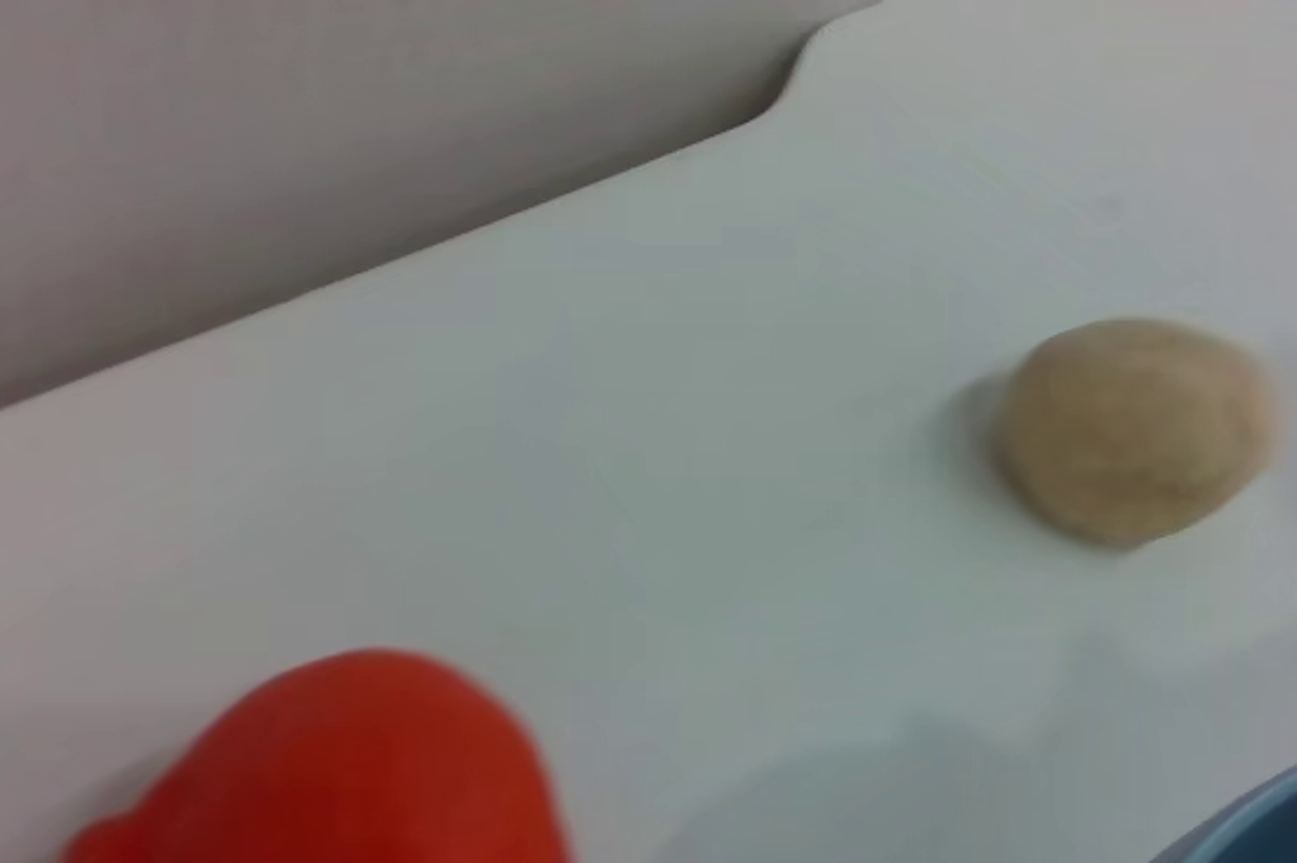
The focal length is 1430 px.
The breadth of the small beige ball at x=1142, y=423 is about 6.4 cm.
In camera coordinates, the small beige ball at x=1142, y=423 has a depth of 34.3 cm.
